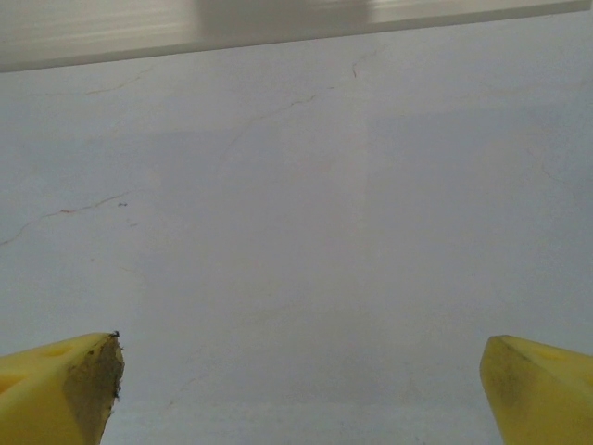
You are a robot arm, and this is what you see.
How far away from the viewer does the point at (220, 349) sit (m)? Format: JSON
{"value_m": 0.172}
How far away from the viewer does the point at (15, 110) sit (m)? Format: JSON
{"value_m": 0.358}
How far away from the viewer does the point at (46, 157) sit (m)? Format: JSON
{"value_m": 0.297}
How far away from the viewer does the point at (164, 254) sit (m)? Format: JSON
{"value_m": 0.214}
